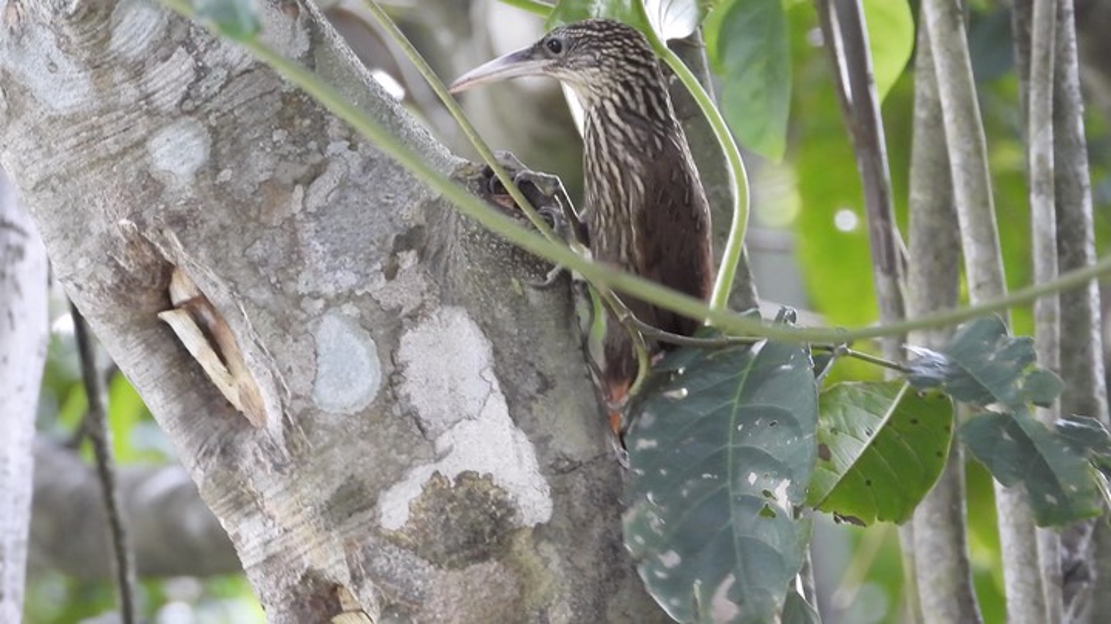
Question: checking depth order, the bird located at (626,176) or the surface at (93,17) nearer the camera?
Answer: The surface at (93,17).

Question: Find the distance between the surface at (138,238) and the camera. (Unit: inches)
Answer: 35.2 inches.

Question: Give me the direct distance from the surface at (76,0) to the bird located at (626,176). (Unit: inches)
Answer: 15.1 inches.

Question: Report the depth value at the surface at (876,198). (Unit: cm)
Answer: 115.3 centimetres.

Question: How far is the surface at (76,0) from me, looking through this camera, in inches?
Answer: 34.4 inches.

